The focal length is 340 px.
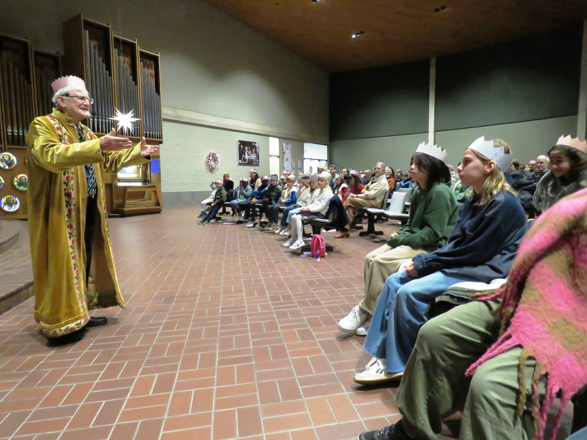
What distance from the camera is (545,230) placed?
1.09 meters

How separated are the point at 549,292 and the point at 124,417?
200cm

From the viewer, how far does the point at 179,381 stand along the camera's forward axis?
211 centimetres

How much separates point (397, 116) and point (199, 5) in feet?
37.2

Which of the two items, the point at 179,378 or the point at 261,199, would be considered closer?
the point at 179,378

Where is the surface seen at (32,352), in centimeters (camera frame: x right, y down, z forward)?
(-189, 96, 250)

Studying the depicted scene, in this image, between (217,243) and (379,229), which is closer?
(217,243)

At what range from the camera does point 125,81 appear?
10719 millimetres

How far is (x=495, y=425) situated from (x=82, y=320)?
2751 mm

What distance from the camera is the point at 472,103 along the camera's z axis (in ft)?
55.0

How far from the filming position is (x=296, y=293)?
12.0 feet

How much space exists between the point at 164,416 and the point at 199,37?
602 inches

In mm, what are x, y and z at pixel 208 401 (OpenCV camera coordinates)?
(-470, 1010, 1914)

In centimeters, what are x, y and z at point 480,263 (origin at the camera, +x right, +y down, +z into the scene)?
(103, 24, 190)

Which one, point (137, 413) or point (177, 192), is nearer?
point (137, 413)

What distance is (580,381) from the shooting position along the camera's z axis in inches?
40.2

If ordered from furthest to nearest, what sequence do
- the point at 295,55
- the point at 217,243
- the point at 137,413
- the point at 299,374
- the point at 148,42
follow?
the point at 295,55
the point at 148,42
the point at 217,243
the point at 299,374
the point at 137,413

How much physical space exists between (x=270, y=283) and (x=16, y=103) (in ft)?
28.6

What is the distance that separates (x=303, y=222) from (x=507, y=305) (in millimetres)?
4717

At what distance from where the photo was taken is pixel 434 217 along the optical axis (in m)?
2.50

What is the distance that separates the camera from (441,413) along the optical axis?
1402 millimetres

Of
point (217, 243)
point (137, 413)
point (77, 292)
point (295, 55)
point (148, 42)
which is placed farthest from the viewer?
point (295, 55)

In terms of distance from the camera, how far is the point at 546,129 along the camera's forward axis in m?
14.8
